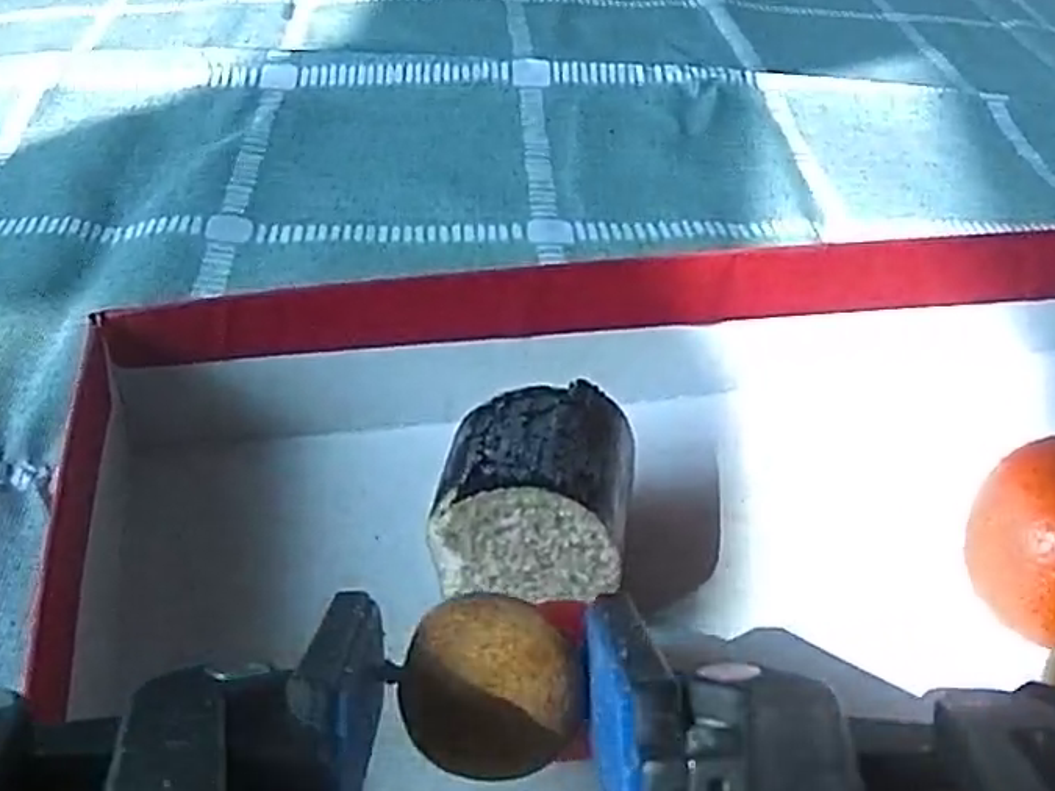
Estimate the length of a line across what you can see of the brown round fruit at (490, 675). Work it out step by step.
Actual span ≈ 2.3 cm
Endpoints: (490, 594), (490, 779)
Span in the image = 779 − 594 = 185 px
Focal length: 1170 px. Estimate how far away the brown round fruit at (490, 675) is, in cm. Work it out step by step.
Depth = focal length × actual span / span in the image = 1170 × 2.3 / 185 = 14.5 cm
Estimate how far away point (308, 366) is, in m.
0.24
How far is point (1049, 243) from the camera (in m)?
0.27
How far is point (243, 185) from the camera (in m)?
0.34
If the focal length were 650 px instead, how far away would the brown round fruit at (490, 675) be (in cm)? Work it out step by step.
Depth = focal length × actual span / span in the image = 650 × 2.3 / 185 = 8.1 cm
